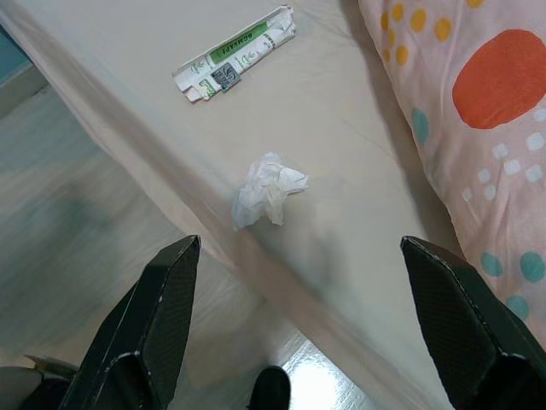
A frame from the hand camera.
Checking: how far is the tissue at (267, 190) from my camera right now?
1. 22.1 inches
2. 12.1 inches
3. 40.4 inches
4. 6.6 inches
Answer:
2.
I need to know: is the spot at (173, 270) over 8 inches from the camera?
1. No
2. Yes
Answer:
1.
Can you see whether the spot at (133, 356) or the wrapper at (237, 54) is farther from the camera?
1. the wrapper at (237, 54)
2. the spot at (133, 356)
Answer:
1.
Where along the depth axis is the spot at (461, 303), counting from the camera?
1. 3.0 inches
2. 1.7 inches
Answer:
1.
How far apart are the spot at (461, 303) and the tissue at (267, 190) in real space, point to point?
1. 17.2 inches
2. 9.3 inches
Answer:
2.
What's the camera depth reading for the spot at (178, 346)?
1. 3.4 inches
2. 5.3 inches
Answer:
1.
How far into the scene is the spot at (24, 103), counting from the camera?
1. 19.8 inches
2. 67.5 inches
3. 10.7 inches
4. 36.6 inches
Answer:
4.
